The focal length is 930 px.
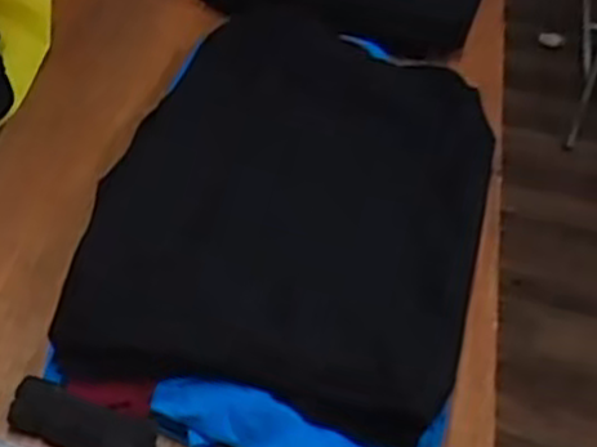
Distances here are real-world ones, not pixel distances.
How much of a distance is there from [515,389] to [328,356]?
1.117 metres

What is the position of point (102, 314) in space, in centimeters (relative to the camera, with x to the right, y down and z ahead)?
(-17.2, 8.1, 81.4)

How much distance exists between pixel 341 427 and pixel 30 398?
0.261m

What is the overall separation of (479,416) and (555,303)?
1197 mm

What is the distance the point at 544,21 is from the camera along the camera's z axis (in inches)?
110.34

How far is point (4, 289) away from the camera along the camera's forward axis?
90.2cm

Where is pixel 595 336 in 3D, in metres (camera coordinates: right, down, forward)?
(0.570, 0.218, 2.011)

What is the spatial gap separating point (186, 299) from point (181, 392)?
86 mm

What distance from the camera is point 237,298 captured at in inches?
33.67

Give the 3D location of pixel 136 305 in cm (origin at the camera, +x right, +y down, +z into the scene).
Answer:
(-14.5, 7.4, 83.1)

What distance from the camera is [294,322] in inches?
33.29

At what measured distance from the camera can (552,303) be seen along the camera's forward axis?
2.038 metres

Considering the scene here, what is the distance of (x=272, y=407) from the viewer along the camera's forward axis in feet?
2.613

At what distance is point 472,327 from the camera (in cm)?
94.7

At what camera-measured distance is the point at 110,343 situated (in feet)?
2.592

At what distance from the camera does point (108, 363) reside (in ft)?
2.619
